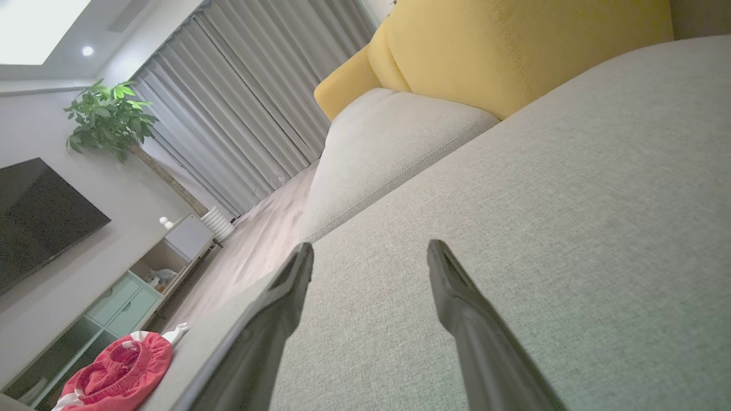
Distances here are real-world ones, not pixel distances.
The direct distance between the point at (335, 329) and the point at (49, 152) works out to 3.54 m.
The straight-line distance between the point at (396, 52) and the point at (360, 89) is 1.42 m.
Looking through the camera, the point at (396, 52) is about 1.34 m away.
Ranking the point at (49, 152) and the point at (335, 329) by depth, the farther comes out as the point at (49, 152).
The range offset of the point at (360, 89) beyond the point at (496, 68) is 2.12 m.
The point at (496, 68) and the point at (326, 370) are 0.60 m apart.
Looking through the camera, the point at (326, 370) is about 0.24 m away.
